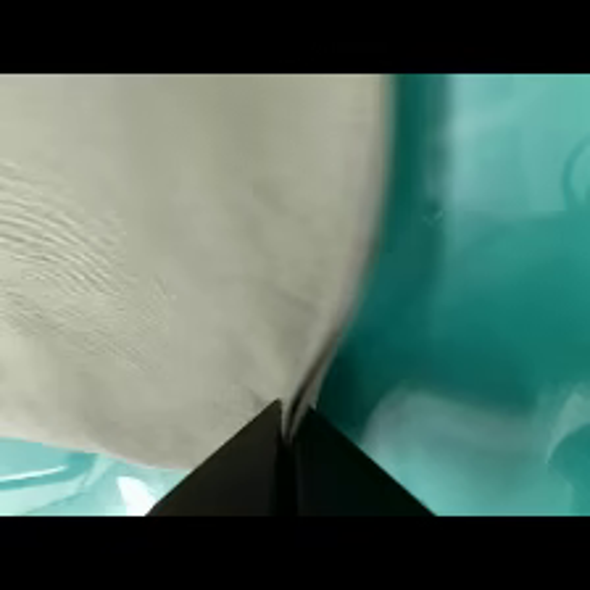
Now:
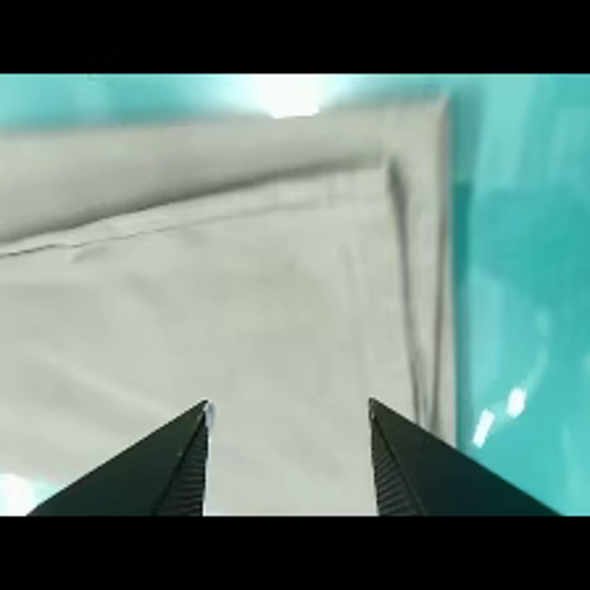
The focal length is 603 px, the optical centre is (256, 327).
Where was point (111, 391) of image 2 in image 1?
out of view
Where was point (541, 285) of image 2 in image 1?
out of view
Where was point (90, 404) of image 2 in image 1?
out of view
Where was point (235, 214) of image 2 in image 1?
out of view
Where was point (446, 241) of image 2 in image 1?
out of view
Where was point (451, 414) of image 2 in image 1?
out of view
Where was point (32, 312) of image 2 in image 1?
out of view
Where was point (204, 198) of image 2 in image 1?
out of view
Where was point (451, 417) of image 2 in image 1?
out of view
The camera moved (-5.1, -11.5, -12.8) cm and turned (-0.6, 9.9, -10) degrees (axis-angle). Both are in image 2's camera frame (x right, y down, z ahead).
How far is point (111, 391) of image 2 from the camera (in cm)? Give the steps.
Same point in image 1: out of view, so can't triangulate
Depth by eye ≈ 32.2 cm
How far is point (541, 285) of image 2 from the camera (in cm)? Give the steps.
Same point in image 1: out of view, so can't triangulate
Depth by eye ≈ 21.9 cm
